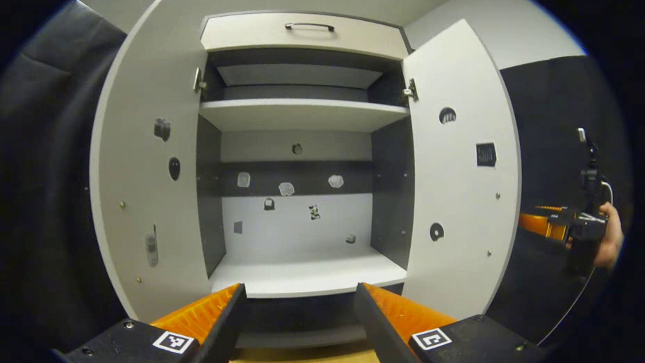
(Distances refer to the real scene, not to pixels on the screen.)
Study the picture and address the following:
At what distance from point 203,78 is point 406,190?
549 millimetres

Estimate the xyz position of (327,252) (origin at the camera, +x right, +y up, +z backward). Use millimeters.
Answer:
(18, -253, -665)

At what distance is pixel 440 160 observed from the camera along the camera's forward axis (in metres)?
0.380

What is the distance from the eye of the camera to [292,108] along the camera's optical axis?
0.451m

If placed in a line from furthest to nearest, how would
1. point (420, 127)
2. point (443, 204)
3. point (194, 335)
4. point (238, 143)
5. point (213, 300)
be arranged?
point (238, 143), point (420, 127), point (443, 204), point (213, 300), point (194, 335)

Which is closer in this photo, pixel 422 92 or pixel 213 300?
pixel 213 300

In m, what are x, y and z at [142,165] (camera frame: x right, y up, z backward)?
(-0.202, 0.023, -0.190)

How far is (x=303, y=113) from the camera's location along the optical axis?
0.491m

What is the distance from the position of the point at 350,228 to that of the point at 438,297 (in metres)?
0.416

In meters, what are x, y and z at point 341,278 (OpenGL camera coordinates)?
(0.051, -0.261, -0.483)

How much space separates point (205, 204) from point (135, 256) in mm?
314

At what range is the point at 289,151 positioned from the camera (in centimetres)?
67.5

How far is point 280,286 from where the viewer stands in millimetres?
435

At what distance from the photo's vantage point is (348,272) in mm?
520

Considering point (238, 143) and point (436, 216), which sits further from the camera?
point (238, 143)

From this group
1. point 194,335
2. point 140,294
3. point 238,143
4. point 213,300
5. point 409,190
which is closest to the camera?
point 194,335

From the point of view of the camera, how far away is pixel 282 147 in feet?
2.201

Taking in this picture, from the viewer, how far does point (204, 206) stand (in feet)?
1.491

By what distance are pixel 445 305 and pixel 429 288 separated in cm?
6.5

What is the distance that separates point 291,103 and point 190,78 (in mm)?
212

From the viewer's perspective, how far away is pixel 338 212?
0.707 m

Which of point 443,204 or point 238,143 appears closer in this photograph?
point 443,204

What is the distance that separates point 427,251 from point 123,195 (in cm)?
50.3
